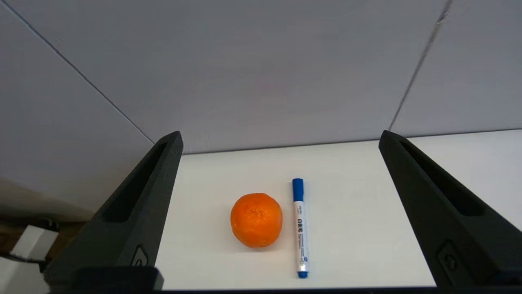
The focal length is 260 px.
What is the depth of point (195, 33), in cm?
26.8
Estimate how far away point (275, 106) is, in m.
0.377
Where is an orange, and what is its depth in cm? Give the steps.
Position in the image: (256, 213)
Edge pixels: (256, 193), (256, 247)
Size in pixels = 247 - 193 = 54 px
True size ≈ 7.4 cm
Depth = focal length · true size / size in pixels = 260 · 7.4 / 54 = 35.6 cm
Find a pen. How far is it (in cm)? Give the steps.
Position in the image: (301, 245)
Edge pixels: (298, 178), (303, 278)
Size in pixels = √((303 - 298)² + (278 - 178)²) = 100 px
True size ≈ 14.7 cm
Depth = focal length · true size / size in pixels = 260 · 14.7 / 100 = 38.2 cm
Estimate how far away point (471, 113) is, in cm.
39.3
